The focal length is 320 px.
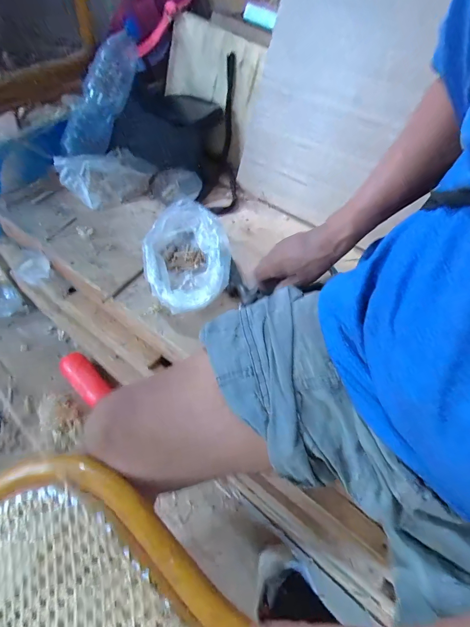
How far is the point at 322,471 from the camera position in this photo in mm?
300

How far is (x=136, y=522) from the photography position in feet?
0.954

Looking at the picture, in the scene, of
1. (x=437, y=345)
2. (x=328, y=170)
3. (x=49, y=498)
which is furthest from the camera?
(x=328, y=170)

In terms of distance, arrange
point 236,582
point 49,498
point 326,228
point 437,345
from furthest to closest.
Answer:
point 236,582, point 326,228, point 49,498, point 437,345

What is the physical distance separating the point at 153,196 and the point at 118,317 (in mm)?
272

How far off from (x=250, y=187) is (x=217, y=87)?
212 millimetres

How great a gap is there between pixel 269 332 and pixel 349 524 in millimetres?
278

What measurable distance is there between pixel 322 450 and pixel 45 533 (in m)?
0.271

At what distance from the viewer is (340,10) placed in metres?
0.465

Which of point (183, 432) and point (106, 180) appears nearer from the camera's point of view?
point (183, 432)

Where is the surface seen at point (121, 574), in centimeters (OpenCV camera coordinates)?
(-9.9, 22.9, 28.0)

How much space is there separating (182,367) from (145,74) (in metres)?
0.723

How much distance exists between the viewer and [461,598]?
0.237m

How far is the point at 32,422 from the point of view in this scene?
64.5 cm

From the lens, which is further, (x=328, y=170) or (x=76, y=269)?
(x=328, y=170)

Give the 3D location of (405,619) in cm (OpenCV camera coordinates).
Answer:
(14.5, 26.0, 27.1)

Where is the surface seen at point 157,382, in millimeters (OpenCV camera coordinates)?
(-80, 71, 329)

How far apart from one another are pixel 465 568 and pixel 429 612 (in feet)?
0.151

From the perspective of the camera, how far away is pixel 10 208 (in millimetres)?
561

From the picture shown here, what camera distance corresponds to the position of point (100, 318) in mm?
530

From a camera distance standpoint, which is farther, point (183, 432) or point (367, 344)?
point (183, 432)

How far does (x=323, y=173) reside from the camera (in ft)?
1.884

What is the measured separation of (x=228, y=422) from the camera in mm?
317
